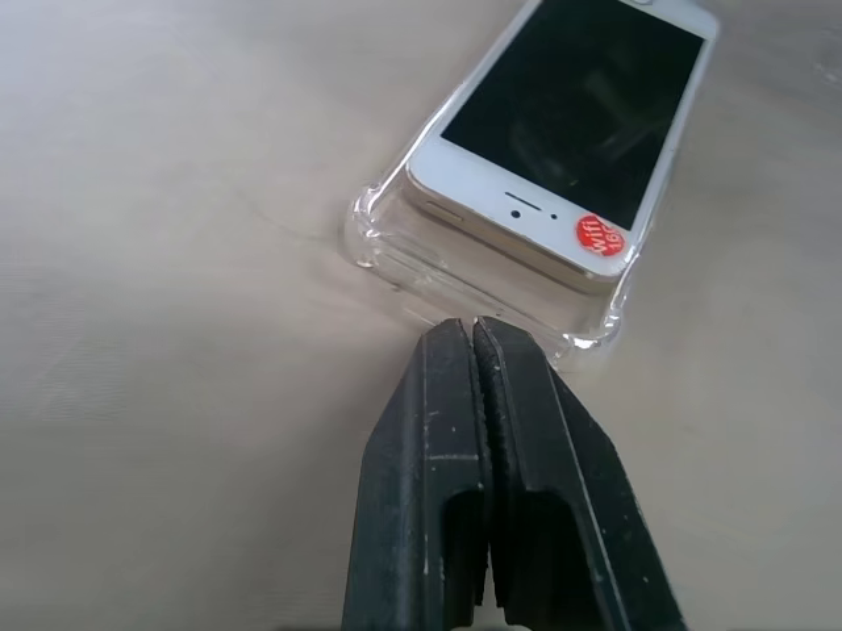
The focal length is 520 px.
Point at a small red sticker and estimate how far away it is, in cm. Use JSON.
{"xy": [600, 239], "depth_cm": 11.0}
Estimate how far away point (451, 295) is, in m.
0.11
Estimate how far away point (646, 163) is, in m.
0.12
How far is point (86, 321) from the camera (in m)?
0.09
